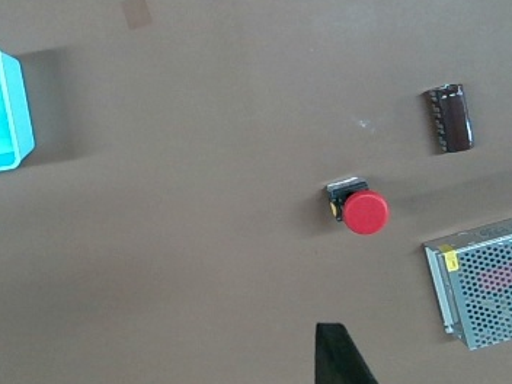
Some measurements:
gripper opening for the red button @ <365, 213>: 1.6 in
